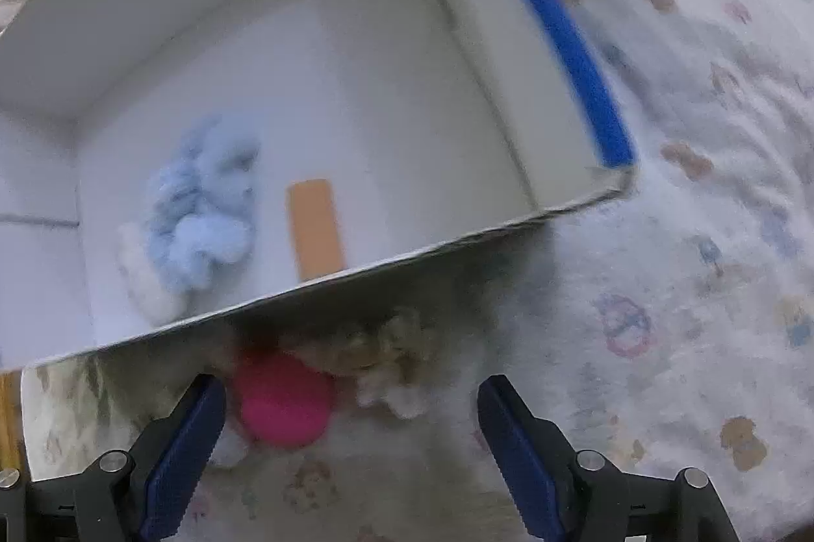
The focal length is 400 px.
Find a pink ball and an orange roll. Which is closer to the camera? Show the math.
Pink ball: pixel (282, 398), depth ≈ 16.7 cm
Orange roll: pixel (314, 226), depth ≈ 20.0 cm
Depths: 16.7 < 20.0
Closer to the camera: pink ball
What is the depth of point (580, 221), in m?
0.158
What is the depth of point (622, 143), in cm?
6.0
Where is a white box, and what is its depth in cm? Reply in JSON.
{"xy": [241, 40], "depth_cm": 22.4}
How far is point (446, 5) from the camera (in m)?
0.177
